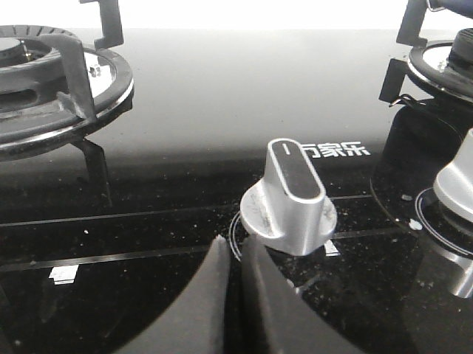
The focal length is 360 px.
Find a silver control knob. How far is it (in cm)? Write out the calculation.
Location: (286, 209)
Opposite edges: (272, 247), (311, 164)
Size in the image = √((311 − 272)² + (247 − 164)²) = 92 px
Actual size ≈ 3.7 cm
Depth = focal length × actual size / size in the image = 360 × 3.7 / 92 = 14.5 cm
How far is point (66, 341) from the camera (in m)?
0.128
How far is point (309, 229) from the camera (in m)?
0.139
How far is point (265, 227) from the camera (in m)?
0.149
